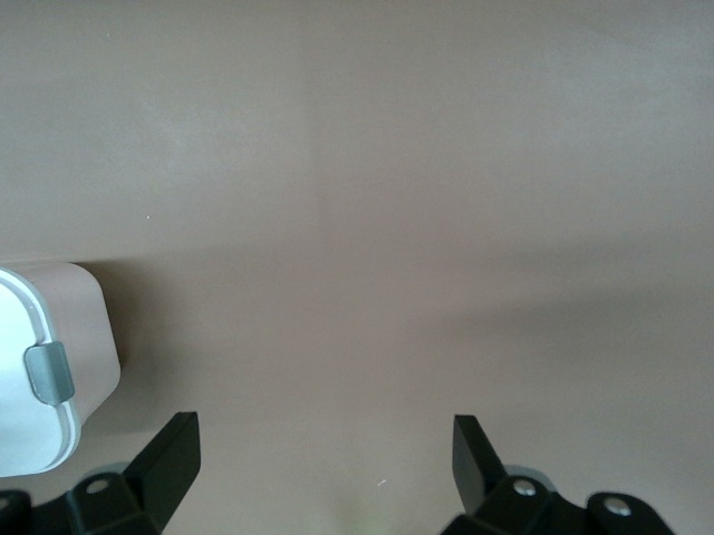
1. left/right + up/down from the gripper axis to the lid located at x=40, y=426
Answer in a sentence.
The alignment correction needed for the lid in the end effector's frame is 32.0 centimetres left and 13.7 centimetres down.
2. Given the gripper's current pointing direction, how far ahead of the fingertips is the lid? Answer in a sentence.
Looking down the gripper's axis, the fingertips are behind the lid by 27.2 centimetres.
